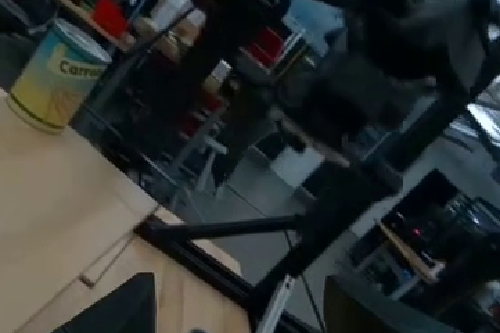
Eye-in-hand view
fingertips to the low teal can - left 6 in; up 2 in; forward 14 in
